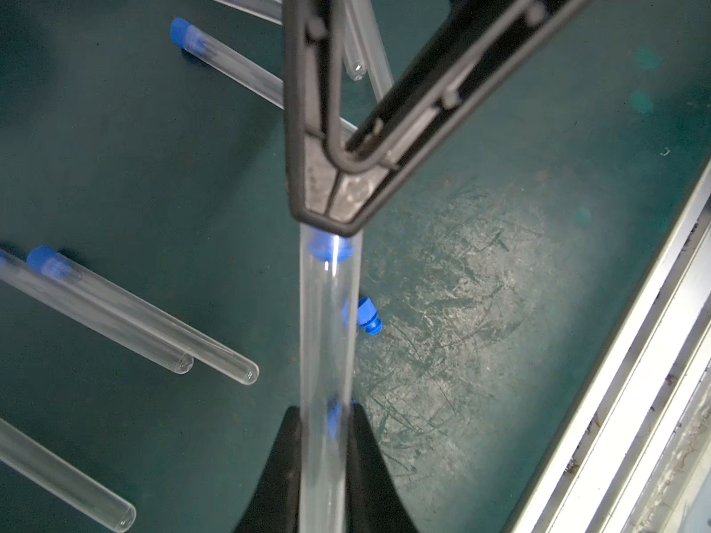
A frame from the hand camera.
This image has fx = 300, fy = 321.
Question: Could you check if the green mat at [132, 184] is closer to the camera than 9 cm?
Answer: No

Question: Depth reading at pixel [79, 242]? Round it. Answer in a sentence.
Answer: In this image, the depth of pixel [79, 242] is roughly 18 cm.

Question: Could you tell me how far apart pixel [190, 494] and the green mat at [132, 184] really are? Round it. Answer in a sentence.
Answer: Pixel [190, 494] and the green mat at [132, 184] sit about 19 cm from each other.

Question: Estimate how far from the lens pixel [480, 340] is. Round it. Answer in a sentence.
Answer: Seen from the camera, pixel [480, 340] lies at a depth of 21 cm.

